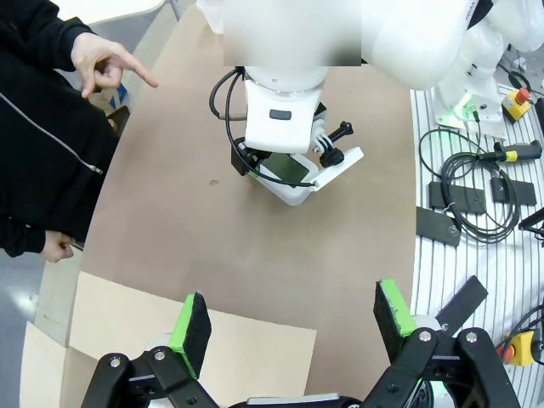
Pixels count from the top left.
Which is farther out, the clock seen at (284, 173) or point (518, 70)?
For the clock seen at (284, 173) versus point (518, 70), the deeper object is point (518, 70).

Find the depth of point (485, 182).
Point (485, 182) appears at a camera distance of 63 cm.

Give me the direct distance from point (485, 182) to the clock seen at (284, 173).
The estimated distance from the clock seen at (284, 173) to point (485, 182) is 54 cm.

Please tell me the depth of point (299, 290) as seen from the camera.
Point (299, 290) sits 46 cm from the camera.

What is the distance between the camera and point (472, 87)?
The camera sees point (472, 87) at a depth of 60 cm.

27 cm: is point (50, 201) farther than that from the camera?
Yes.

